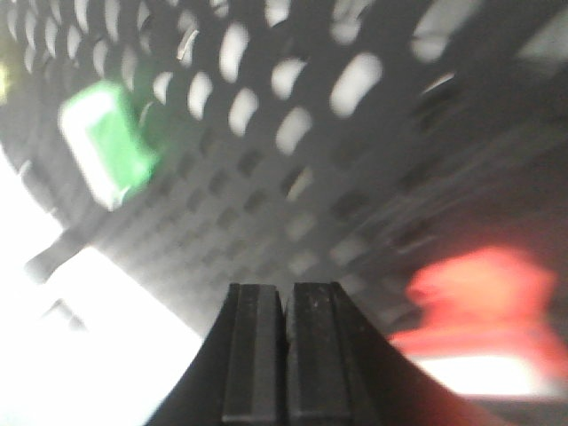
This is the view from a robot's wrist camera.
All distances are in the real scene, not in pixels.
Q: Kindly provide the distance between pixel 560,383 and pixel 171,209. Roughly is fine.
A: Roughly 0.16 meters
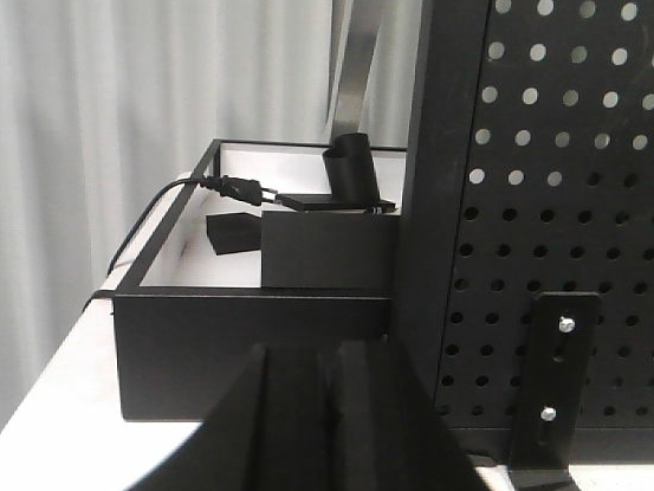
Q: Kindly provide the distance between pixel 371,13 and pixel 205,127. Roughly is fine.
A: Roughly 0.44 meters
